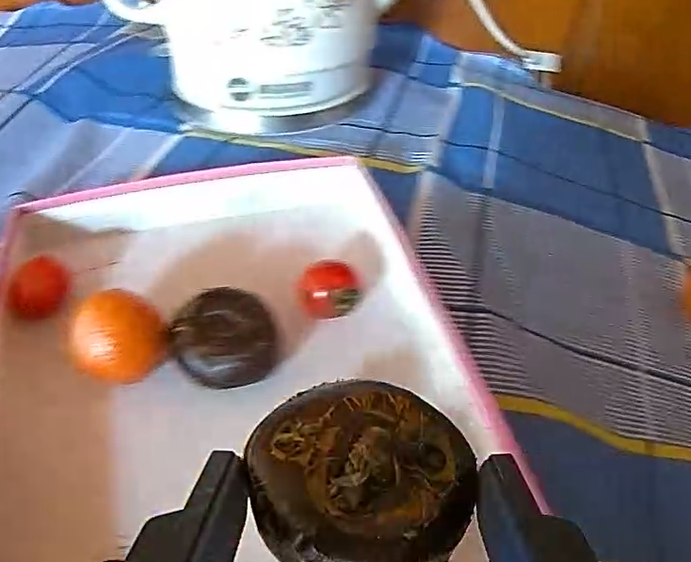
Q: What's the distance from my viewpoint to pixel 396,446?
A: approximately 111 mm
Q: Which is further off, pixel 282,333 or pixel 135,14?
A: pixel 135,14
Q: Pixel 94,94 or pixel 47,32, which one's closer?
A: pixel 94,94
